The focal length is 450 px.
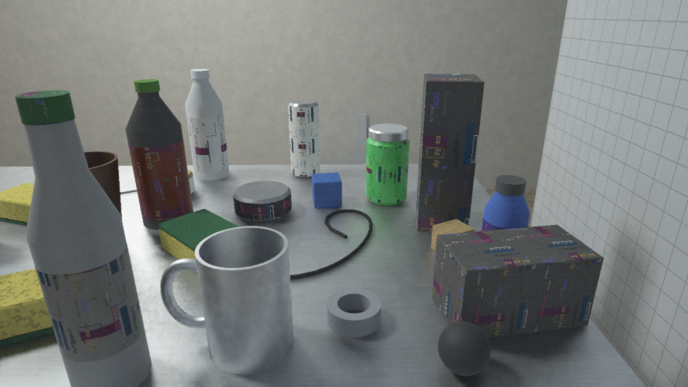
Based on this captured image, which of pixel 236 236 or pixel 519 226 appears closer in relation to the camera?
pixel 236 236

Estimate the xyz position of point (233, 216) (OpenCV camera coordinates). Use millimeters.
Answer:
(-163, 34, 665)

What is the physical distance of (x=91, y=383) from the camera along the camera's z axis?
0.341m

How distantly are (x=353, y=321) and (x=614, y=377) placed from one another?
0.220 meters

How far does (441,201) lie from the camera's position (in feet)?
1.961

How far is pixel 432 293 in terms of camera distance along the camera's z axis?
46.9 cm

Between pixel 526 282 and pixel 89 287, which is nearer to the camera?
pixel 89 287

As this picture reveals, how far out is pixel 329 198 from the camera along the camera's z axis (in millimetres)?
688

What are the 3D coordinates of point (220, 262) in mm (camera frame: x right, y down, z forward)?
(-110, 62, 404)

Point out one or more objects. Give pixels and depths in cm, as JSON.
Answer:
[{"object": "ball", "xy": [464, 348], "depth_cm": 35.3}, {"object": "box", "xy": [448, 148], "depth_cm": 57.1}, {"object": "bottle", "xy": [81, 253], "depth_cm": 30.4}]

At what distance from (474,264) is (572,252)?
0.097 meters

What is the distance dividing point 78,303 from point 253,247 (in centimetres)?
14.4

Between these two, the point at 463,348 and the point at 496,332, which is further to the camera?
the point at 496,332

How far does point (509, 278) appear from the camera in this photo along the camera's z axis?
1.289ft

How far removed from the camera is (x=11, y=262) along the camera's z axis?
545 mm

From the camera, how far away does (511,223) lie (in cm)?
47.1

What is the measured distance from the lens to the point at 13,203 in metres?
0.629

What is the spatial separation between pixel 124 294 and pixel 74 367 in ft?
0.215
